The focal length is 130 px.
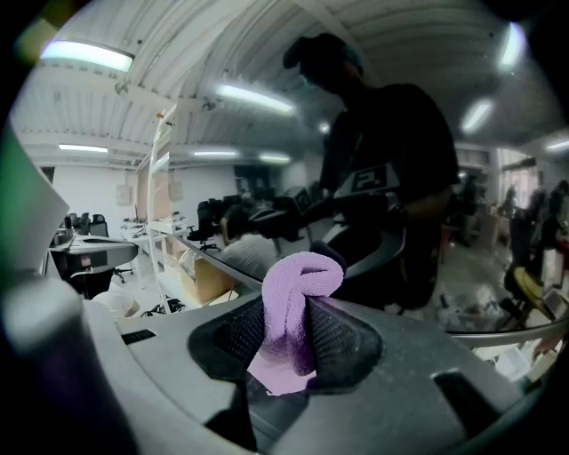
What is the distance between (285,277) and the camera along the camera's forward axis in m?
0.10

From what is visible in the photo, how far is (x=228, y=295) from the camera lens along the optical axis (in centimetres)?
71.4

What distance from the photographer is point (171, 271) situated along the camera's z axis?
2.827ft

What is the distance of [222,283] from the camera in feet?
2.35

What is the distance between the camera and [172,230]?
56.3cm

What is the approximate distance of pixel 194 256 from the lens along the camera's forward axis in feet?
1.96

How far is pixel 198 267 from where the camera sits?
1.978 ft
